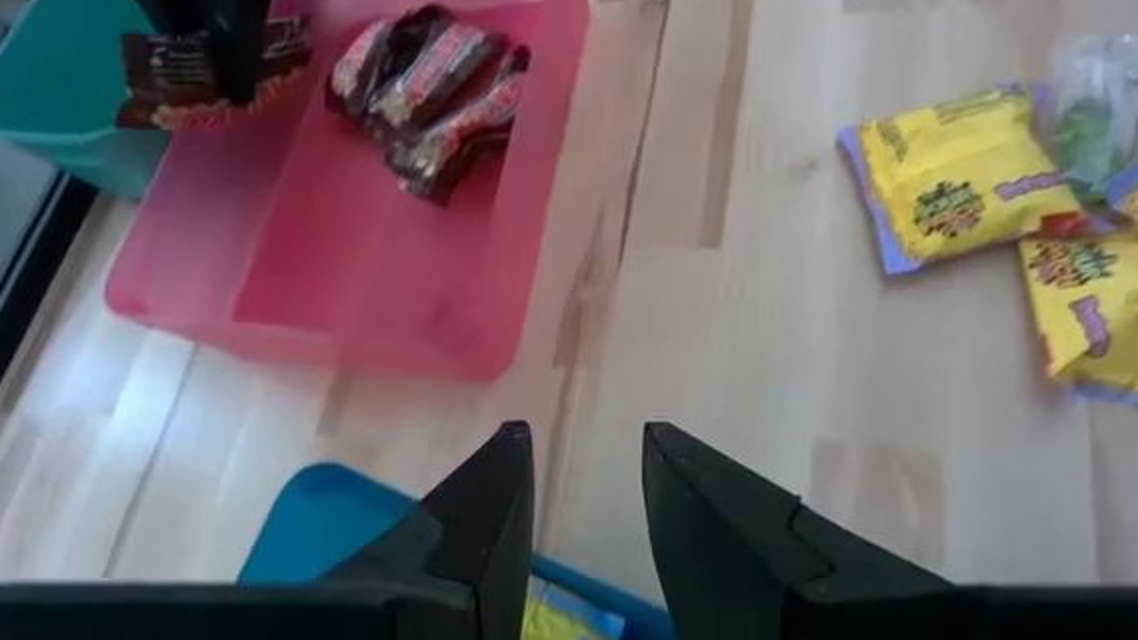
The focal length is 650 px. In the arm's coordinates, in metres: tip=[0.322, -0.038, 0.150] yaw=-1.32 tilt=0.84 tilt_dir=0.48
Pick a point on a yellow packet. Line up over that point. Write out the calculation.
Yellow packet: at (1095, 279)
Spot straight below the gripper: (659, 563)
Error right in the image ≈ 0.161 m
Error up in the image ≈ 0.086 m
Image right, in the arm's axes = (cos(yaw), sin(yaw)) = (cos(-1.32), sin(-1.32)) = (0.248, -0.969)
Image up, in the arm's axes = (-sin(yaw), cos(yaw)) = (0.969, 0.248)
Move = error right · image right + error up · image up = 0.161 · (0.248, -0.969) + 0.086 · (0.969, 0.248) = (0.123, -0.135) m
Target = tip + move = (0.322, -0.038) + (0.123, -0.135) = (0.445, -0.173) m
Length of the move = √(0.123² + (-0.135)²) = 0.183 m
Already lined up (within 0.02 m)? 0.183 ≥ 0.02, so no
